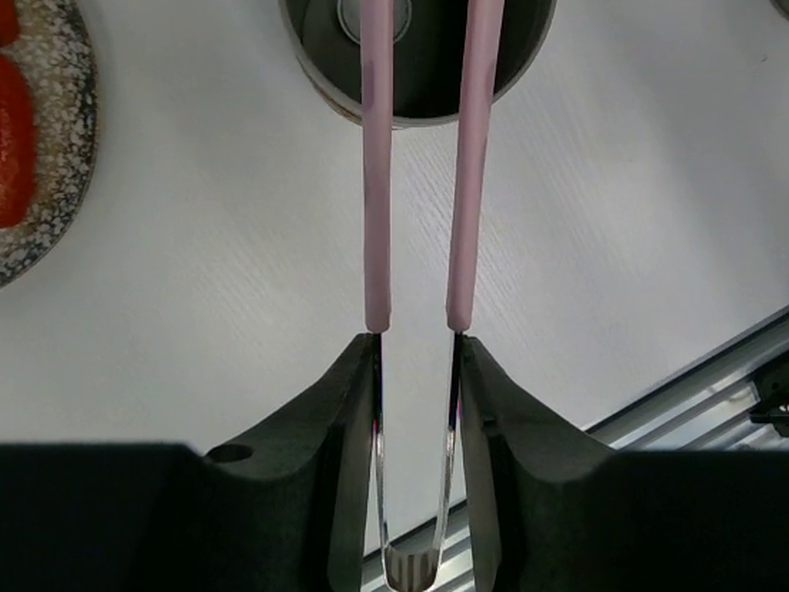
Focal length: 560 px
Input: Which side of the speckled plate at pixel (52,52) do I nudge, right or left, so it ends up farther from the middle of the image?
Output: Right
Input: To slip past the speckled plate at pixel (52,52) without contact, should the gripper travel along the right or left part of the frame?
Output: Right
